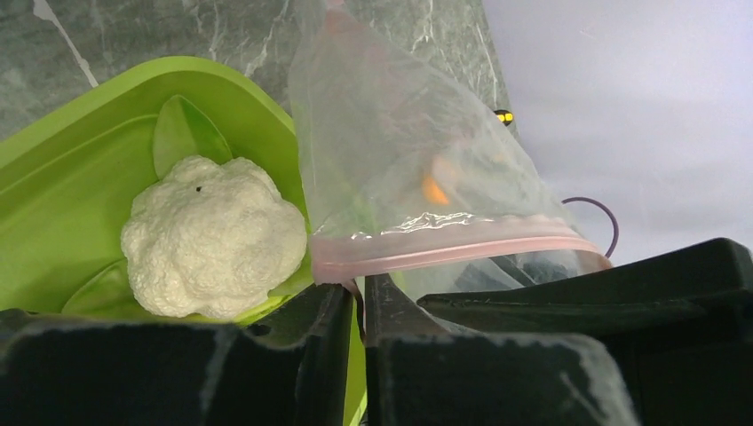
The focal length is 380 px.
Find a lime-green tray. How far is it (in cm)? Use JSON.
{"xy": [76, 166], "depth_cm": 23.9}
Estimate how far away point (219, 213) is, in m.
0.228
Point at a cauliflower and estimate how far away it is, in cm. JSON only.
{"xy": [212, 237], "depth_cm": 22.4}
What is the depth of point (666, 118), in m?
0.584
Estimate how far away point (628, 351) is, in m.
0.151
